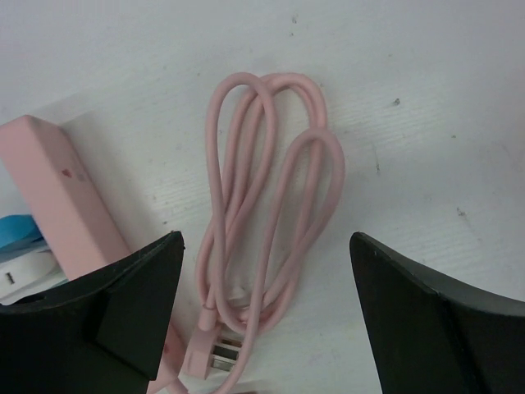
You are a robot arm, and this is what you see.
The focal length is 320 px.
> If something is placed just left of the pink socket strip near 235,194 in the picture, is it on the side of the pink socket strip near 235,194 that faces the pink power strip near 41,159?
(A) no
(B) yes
B
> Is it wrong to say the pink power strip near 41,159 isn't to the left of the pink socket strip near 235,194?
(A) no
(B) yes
B
